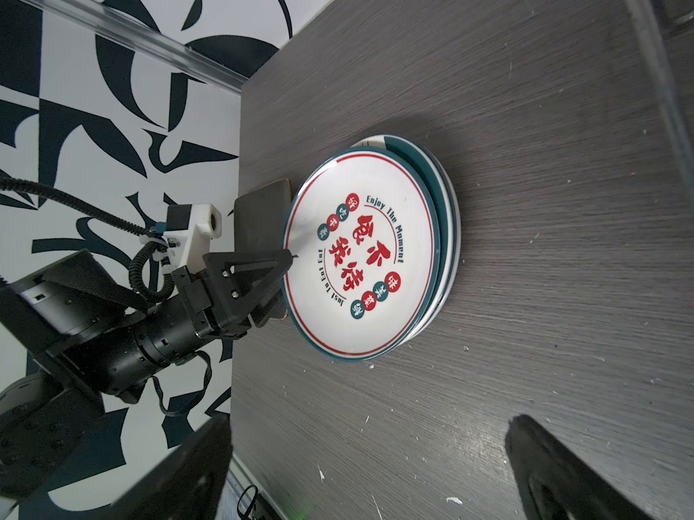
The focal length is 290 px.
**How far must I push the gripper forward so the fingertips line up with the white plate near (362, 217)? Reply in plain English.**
The axial distance from the jaws to the white plate near (362, 217) is 23.1 centimetres.

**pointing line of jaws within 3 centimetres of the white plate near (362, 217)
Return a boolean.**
true

